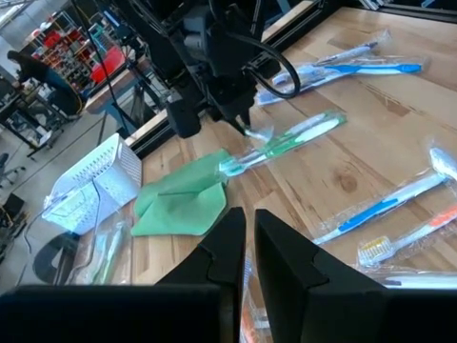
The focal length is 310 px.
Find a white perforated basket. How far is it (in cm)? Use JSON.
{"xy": [109, 168], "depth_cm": 56.0}
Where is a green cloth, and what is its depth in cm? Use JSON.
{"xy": [181, 201], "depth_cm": 47.8}
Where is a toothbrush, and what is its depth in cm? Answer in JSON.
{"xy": [380, 249], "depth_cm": 26.9}
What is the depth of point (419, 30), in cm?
44.2
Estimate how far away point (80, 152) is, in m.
4.210
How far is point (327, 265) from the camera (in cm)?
6.6
